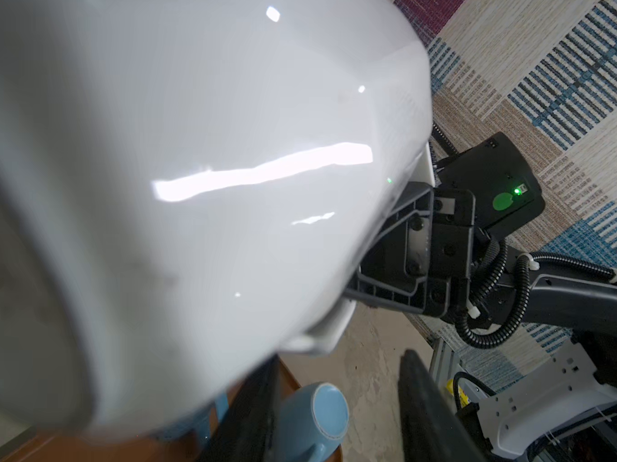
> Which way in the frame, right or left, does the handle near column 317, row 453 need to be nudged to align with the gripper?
right
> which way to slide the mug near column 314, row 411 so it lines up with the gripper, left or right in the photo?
right
